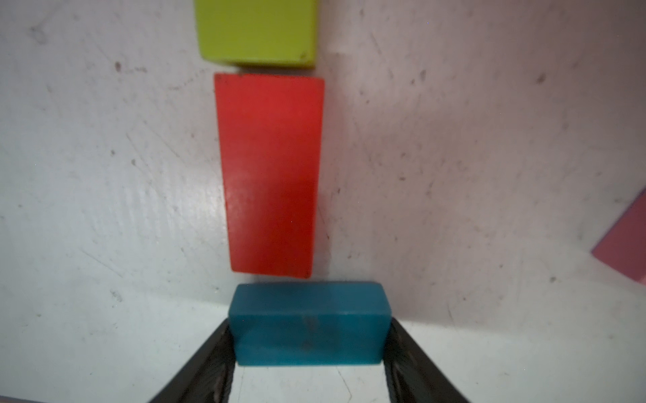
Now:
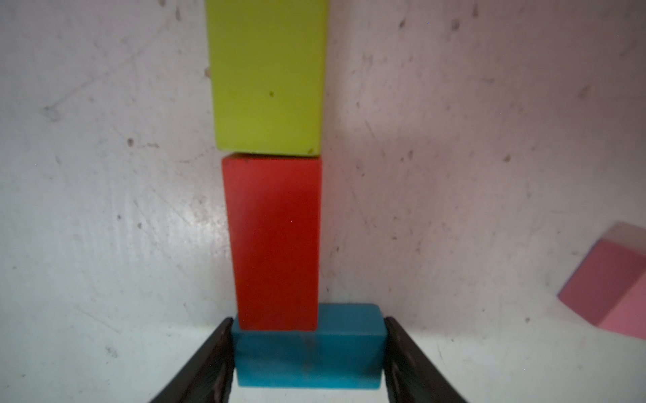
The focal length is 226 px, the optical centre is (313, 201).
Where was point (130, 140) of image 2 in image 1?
[118, 64]
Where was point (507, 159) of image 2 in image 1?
[540, 80]
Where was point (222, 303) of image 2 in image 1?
[219, 248]
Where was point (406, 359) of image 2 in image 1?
on the gripper
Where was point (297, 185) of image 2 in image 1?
[290, 104]
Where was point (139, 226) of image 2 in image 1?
[133, 162]
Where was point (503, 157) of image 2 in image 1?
[536, 77]
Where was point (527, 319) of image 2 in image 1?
[552, 279]
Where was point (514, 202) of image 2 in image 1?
[546, 135]
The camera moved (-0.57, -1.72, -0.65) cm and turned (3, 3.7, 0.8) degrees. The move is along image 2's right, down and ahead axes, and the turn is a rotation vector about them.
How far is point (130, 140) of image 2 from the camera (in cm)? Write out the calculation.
Same point in image 1: (118, 64)
Lens distortion: small, but non-square pixels can throw off triangulation
Estimated depth: about 7.7 cm
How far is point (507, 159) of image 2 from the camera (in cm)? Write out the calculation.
Same point in image 1: (540, 80)
Lens distortion: small, but non-square pixels can throw off triangulation
Estimated depth: about 8.0 cm
